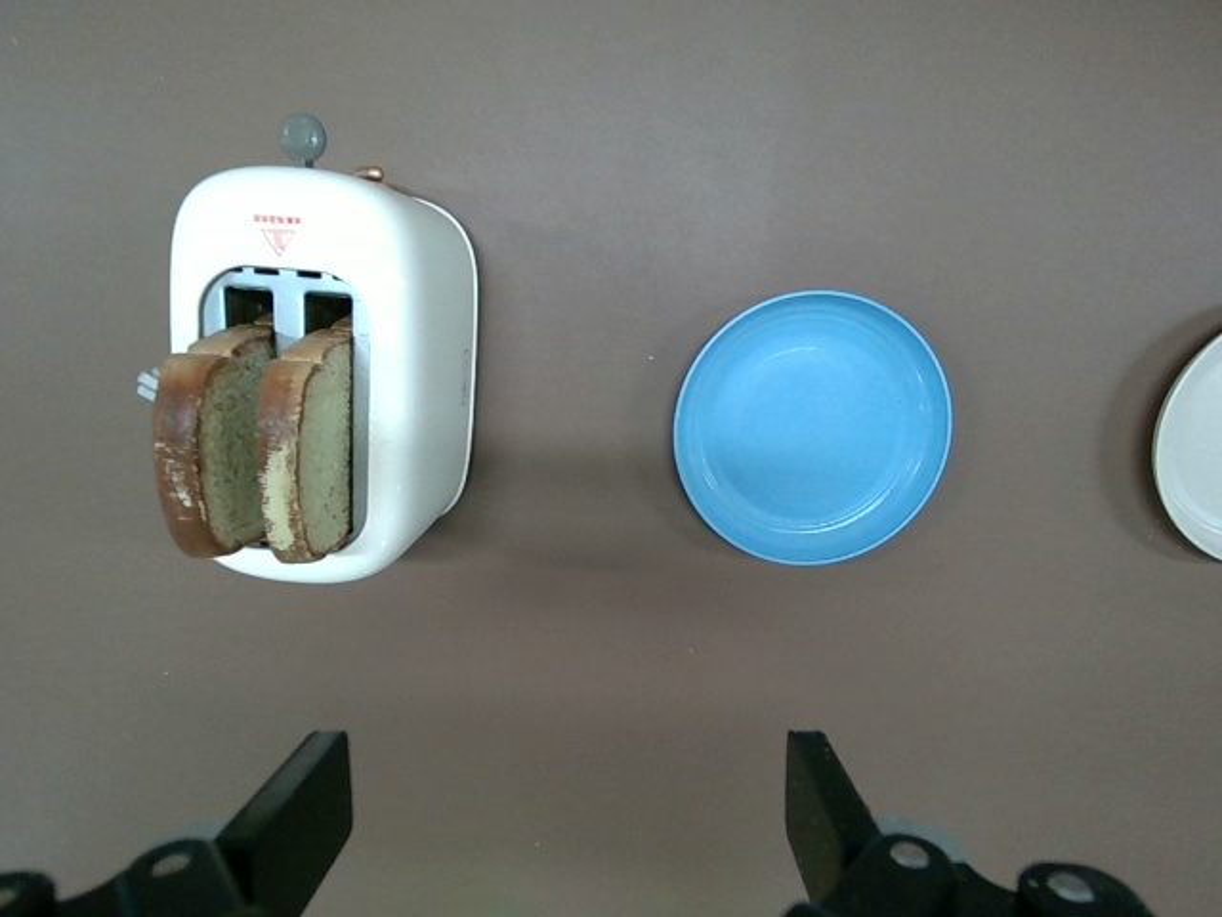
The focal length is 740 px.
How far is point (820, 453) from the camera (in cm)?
55.0
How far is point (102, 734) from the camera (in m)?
0.616
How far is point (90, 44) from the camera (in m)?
0.500
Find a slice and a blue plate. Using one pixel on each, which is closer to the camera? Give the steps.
Slice: at (205, 402), depth ≈ 32.4 cm
Blue plate: at (812, 415), depth ≈ 54.4 cm
Compare the depths: 32.4 < 54.4
Closer to the camera: slice
